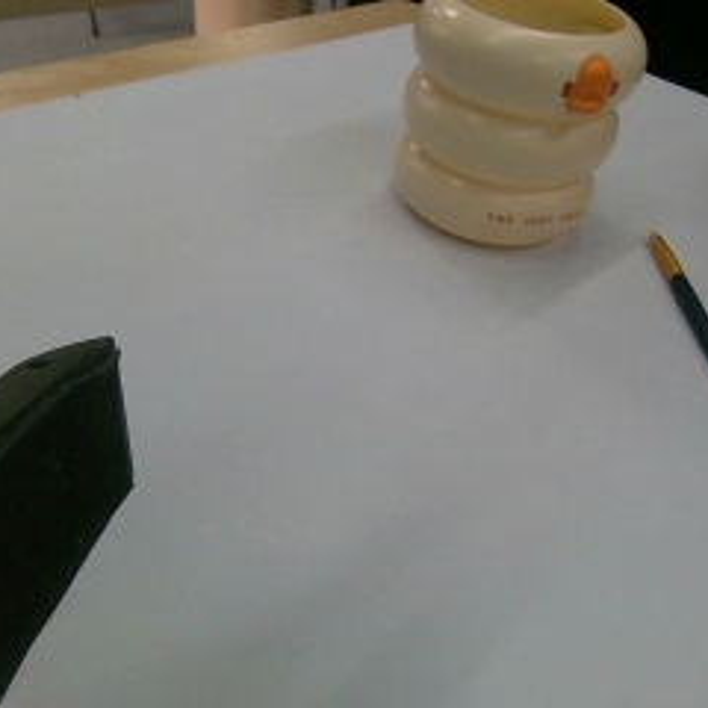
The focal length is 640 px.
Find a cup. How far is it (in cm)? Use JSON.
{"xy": [517, 125], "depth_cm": 27.3}
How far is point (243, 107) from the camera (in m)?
0.397
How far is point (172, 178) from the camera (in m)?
0.329
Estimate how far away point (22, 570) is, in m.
0.069
